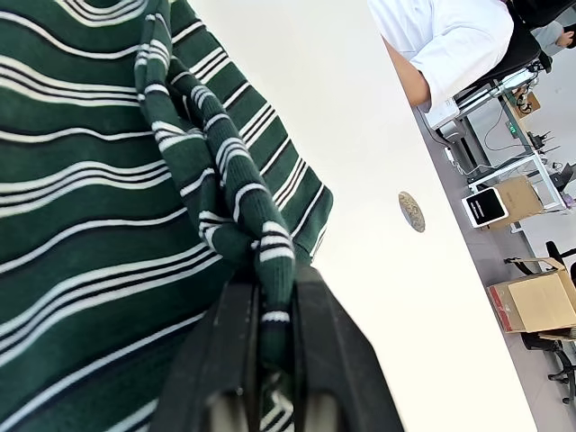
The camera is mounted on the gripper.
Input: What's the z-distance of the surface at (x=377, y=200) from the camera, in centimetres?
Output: Roughly 28.0cm.
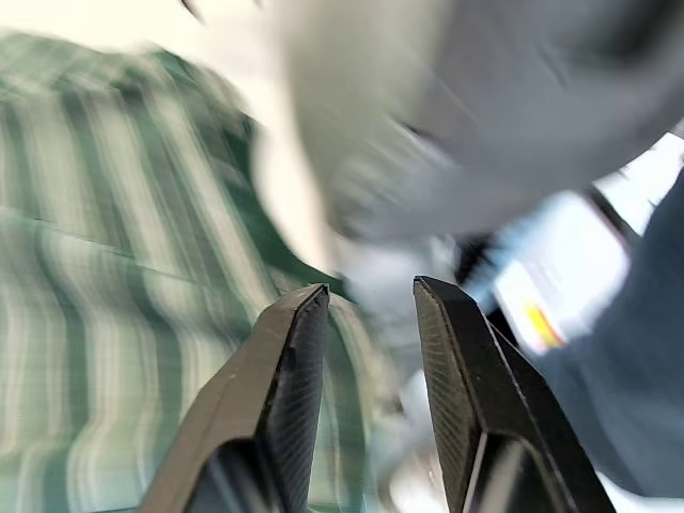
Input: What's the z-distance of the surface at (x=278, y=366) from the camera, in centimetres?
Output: Roughly 6.4cm.
